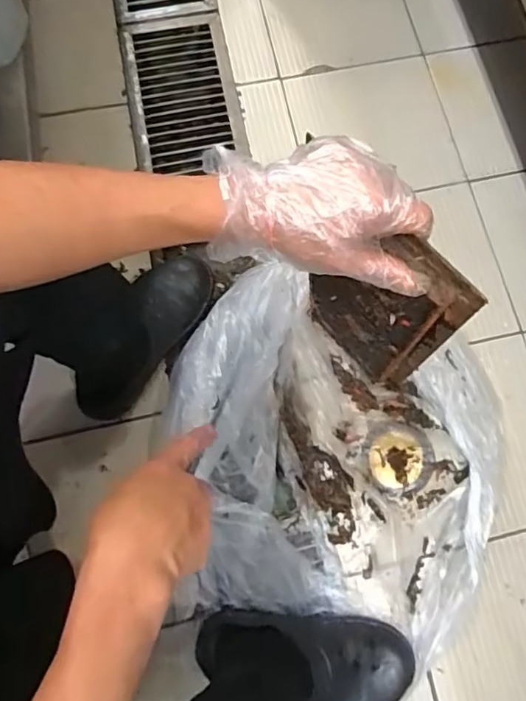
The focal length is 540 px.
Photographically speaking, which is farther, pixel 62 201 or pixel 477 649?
pixel 477 649

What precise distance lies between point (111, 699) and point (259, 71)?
118.8 cm

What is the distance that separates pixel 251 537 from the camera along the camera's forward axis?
799 millimetres

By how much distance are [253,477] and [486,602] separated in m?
0.398

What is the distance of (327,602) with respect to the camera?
82.7 cm

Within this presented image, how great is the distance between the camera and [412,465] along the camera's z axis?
856 millimetres

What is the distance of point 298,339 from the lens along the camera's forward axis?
0.872 meters

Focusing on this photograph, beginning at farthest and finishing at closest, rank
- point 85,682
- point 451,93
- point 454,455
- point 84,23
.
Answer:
1. point 84,23
2. point 451,93
3. point 454,455
4. point 85,682

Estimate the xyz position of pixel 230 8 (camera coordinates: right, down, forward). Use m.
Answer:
(-0.065, -0.759, 1.130)

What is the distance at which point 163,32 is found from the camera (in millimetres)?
1073

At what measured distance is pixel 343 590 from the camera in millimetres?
826

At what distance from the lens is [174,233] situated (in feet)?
1.304

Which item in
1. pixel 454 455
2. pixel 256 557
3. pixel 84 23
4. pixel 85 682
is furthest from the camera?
pixel 84 23

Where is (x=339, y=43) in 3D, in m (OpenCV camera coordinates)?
(0.179, -0.705, 1.151)

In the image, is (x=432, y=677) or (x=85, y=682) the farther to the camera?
(x=432, y=677)

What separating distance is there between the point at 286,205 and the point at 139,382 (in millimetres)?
529

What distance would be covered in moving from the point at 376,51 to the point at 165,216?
102.9 centimetres

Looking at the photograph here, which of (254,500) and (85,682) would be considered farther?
(254,500)

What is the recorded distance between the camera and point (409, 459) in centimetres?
85.7

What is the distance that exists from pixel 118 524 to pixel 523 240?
0.853 meters

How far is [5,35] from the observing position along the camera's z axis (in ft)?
2.630

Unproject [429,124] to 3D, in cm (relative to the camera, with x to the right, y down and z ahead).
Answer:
(33.2, -44.8, 98.4)

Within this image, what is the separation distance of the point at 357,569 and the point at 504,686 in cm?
25.8
